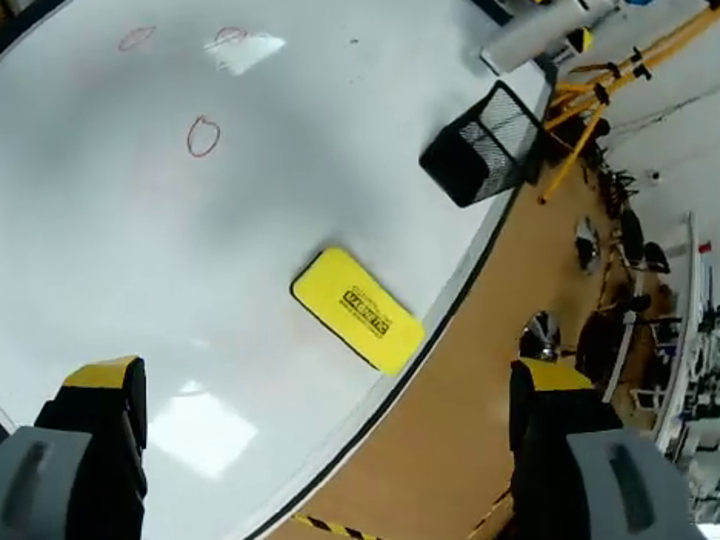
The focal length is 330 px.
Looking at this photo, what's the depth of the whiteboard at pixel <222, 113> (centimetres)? Approximately 26.9 centimetres.
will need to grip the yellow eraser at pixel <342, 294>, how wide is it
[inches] Approximately 1.9 inches.
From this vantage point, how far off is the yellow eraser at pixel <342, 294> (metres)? Approximately 0.236 metres.
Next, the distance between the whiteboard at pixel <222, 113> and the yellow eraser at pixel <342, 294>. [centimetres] Approximately 18.8 centimetres.
